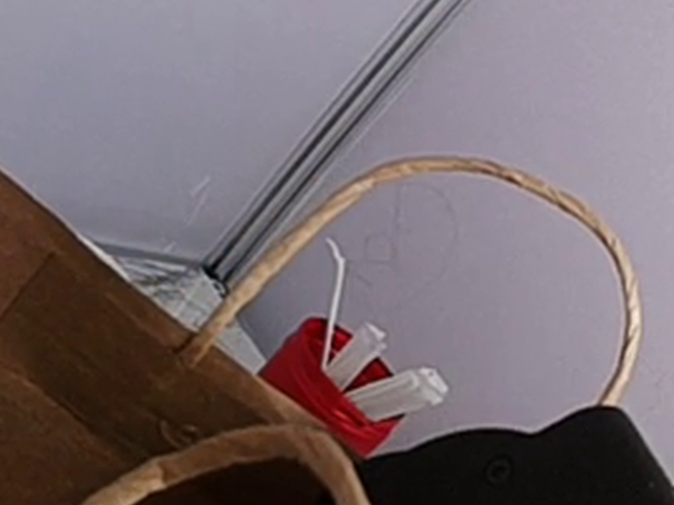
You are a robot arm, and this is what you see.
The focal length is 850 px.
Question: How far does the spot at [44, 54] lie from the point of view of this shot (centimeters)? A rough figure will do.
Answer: Estimated at 68cm.

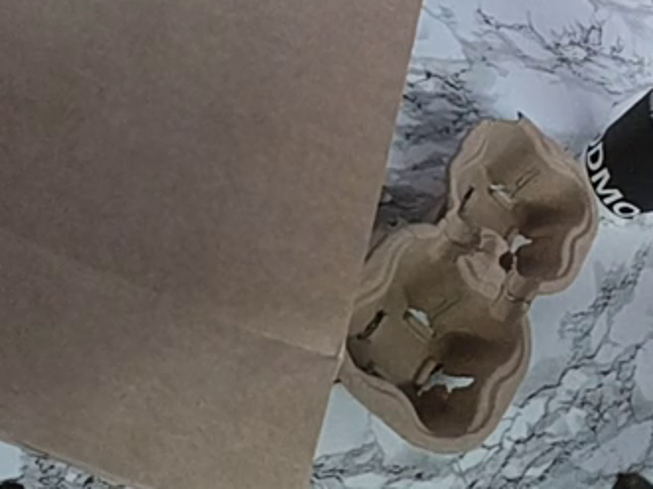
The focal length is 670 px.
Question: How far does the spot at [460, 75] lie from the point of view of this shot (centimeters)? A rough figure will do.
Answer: Estimated at 45cm.

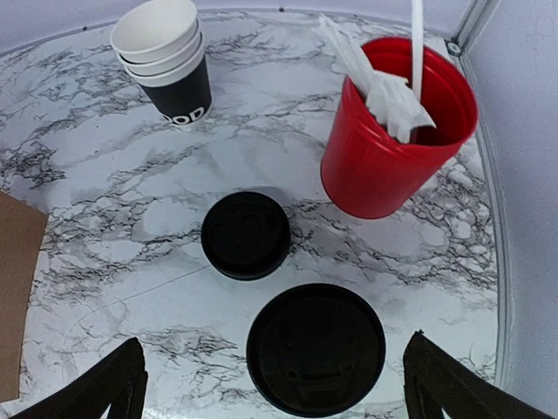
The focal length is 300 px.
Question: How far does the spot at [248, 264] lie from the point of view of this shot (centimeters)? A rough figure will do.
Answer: Estimated at 27cm.

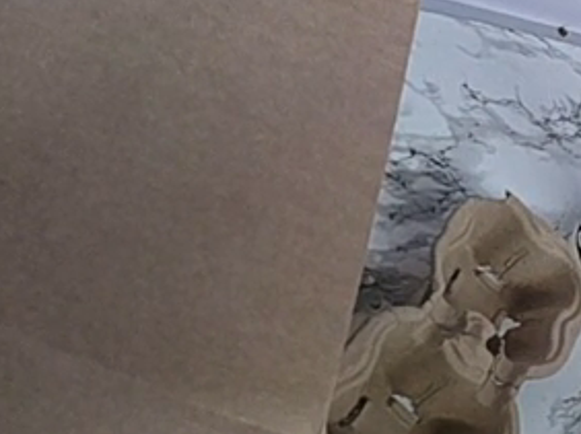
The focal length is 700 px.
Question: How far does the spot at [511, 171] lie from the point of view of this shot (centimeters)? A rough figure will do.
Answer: Estimated at 48cm.

